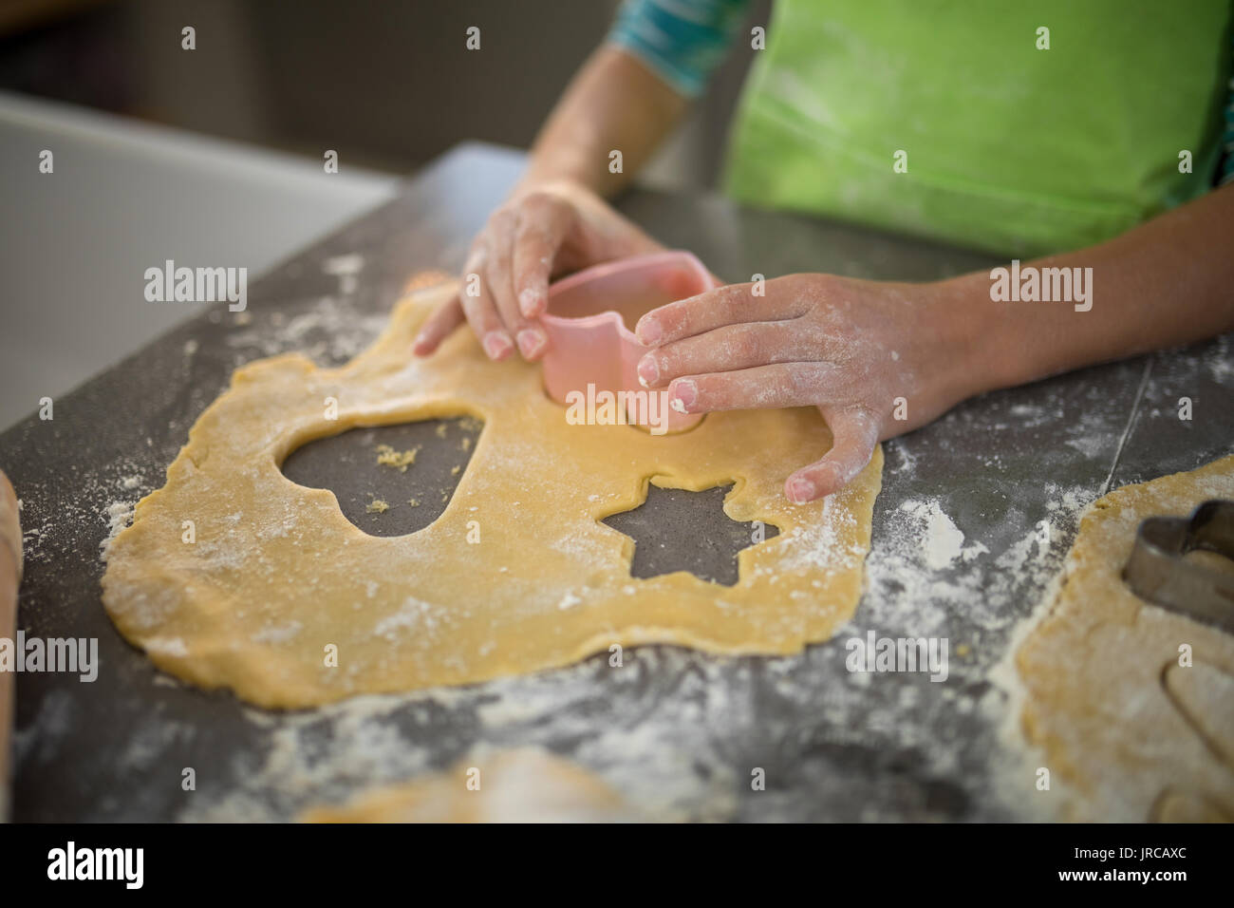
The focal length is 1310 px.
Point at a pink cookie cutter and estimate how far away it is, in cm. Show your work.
Pixel: (609, 330)
Opposite edges: (584, 398), (653, 252)
Apparent size = √((653 - 584)² + (398 - 252)²) = 161 px
True size ≈ 6.9 cm
Depth = focal length × true size / apparent size = 1310 × 6.9 / 161 = 56.1 cm
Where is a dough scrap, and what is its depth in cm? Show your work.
Pixel: (442, 576)
Opposite edges: (109, 551), (868, 520)
Apparent size = √((868 - 109)² + (551 - 520)²) = 760 px
True size ≈ 28.6 cm
Depth = focal length × true size / apparent size = 1310 × 28.6 / 760 = 49.3 cm
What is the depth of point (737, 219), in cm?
72.4
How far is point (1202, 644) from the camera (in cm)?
45.1
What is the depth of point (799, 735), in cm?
43.3
